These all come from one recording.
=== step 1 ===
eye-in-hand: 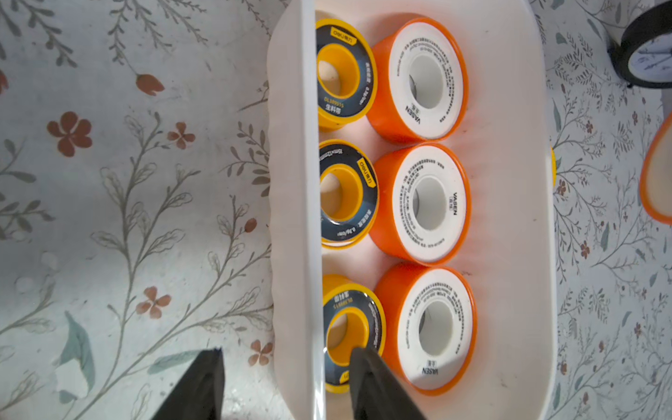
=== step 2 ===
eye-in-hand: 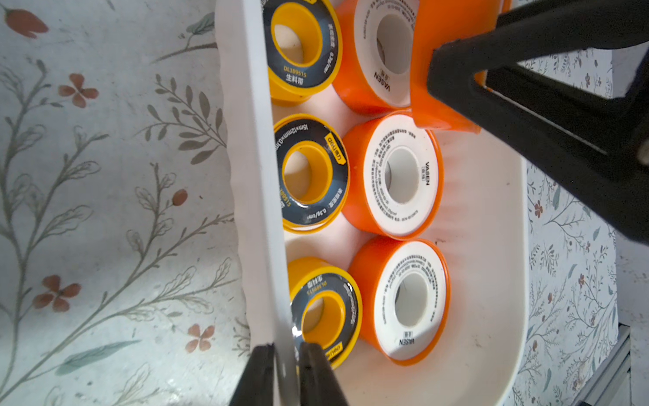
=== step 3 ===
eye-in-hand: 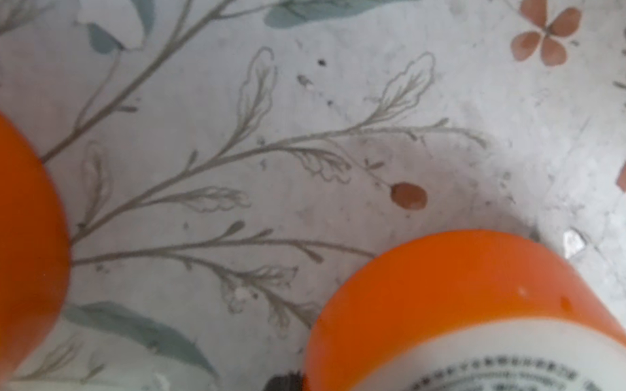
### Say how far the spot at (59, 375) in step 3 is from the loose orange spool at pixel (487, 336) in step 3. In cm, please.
9.2 centimetres.

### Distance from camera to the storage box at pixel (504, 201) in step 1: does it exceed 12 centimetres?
Yes.

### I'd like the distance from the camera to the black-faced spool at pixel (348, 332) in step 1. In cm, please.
18.8 centimetres.

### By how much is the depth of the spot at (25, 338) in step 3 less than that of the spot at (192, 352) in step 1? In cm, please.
5.1 centimetres.

